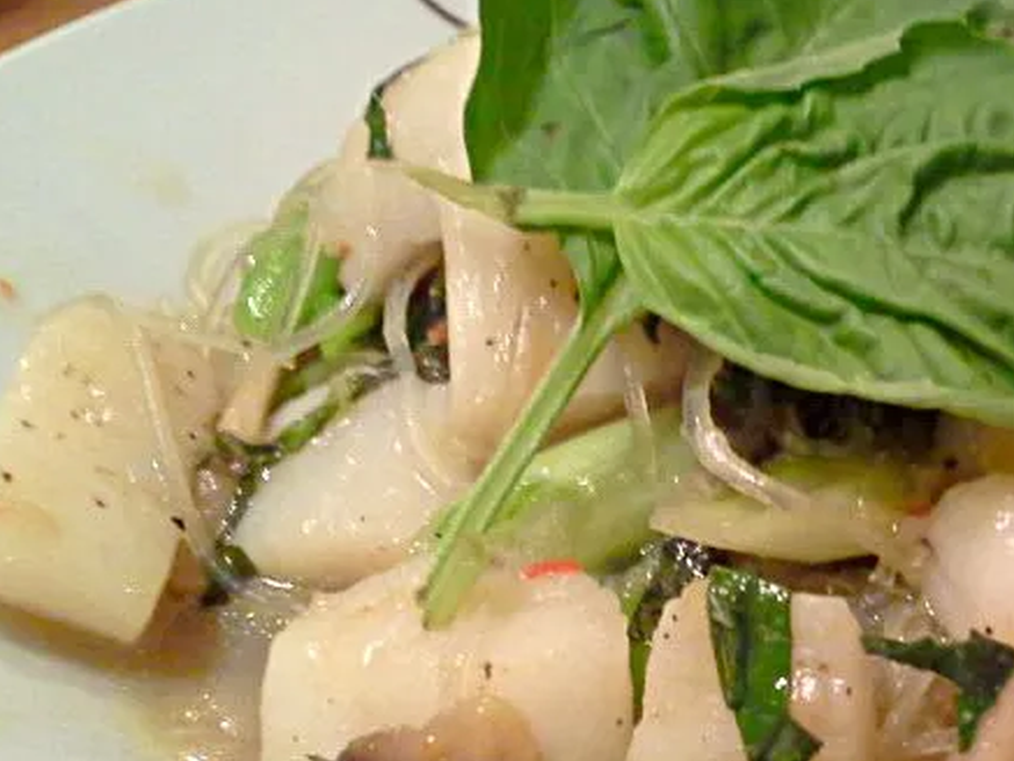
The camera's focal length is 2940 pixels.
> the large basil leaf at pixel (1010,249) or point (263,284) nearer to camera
large basil leaf at pixel (1010,249)
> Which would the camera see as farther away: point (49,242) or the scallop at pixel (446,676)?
point (49,242)
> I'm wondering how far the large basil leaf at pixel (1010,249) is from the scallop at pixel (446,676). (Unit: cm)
7.6
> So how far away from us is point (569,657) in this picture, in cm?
31.4
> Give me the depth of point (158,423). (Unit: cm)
35.4
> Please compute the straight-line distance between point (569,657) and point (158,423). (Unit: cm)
7.2
